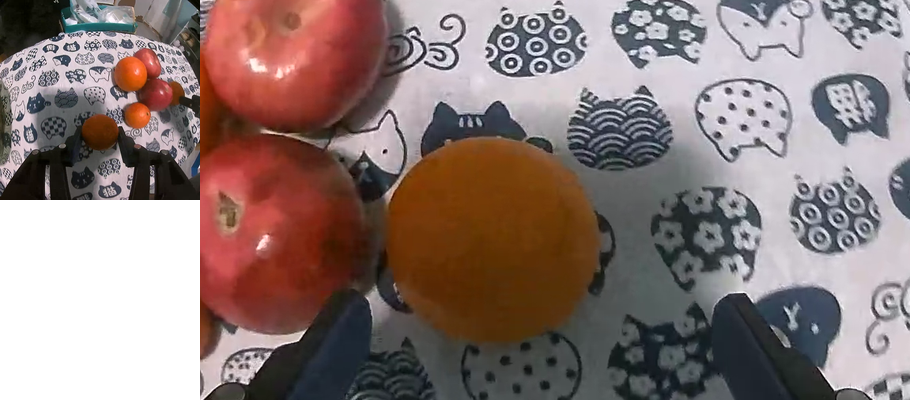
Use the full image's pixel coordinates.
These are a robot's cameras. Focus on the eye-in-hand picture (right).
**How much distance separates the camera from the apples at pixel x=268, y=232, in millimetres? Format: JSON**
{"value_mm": 120}

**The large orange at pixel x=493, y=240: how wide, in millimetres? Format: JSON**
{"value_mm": 62}

